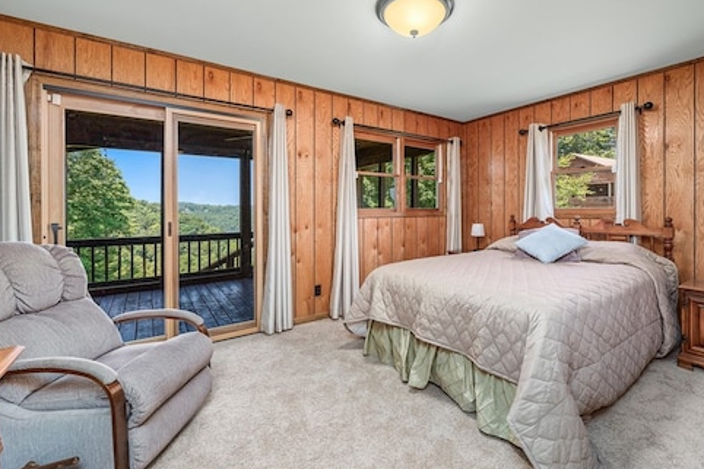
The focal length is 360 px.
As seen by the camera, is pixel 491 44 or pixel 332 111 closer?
pixel 491 44

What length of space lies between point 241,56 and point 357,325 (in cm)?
251

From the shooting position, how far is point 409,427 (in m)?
2.07

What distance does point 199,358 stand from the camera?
2278mm

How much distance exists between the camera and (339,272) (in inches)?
161

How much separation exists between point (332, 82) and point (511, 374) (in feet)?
10.3

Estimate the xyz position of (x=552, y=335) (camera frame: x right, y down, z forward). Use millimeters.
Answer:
(974, 479, 1663)

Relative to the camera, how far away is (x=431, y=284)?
243 cm

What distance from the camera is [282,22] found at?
2.49m

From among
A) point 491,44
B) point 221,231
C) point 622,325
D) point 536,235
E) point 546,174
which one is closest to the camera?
point 622,325

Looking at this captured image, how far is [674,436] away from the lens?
180 centimetres

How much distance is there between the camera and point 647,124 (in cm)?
309

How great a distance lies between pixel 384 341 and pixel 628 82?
3438 millimetres

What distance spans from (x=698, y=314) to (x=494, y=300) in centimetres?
182

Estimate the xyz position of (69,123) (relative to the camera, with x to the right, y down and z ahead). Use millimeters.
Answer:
(-2515, -1025, 3469)

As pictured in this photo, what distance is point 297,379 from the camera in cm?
271

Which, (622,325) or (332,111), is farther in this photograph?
(332,111)

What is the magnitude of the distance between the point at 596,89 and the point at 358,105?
2634 mm

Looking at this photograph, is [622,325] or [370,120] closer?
[622,325]

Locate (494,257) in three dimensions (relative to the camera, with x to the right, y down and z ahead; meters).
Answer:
(1.38, 0.21, 3.32)

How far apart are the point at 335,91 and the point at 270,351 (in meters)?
2.74

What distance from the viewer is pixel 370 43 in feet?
8.93

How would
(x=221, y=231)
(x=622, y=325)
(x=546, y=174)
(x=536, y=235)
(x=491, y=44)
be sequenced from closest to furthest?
(x=622, y=325), (x=491, y=44), (x=536, y=235), (x=546, y=174), (x=221, y=231)
